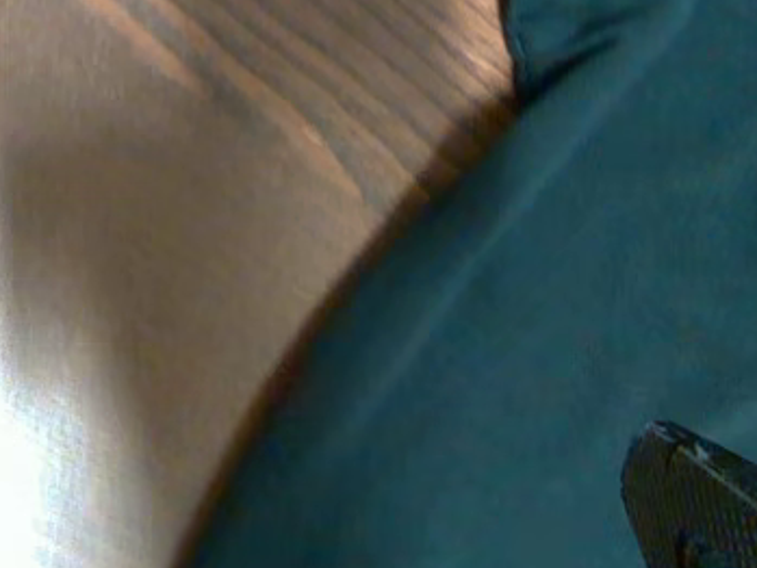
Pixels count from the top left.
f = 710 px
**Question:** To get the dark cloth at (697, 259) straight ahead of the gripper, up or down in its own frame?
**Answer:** Move the gripper down.

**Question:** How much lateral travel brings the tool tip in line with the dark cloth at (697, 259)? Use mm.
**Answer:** Estimate: 164 mm right.

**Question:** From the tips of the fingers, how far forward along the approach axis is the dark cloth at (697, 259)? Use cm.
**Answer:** About 17.8 cm along the axis.

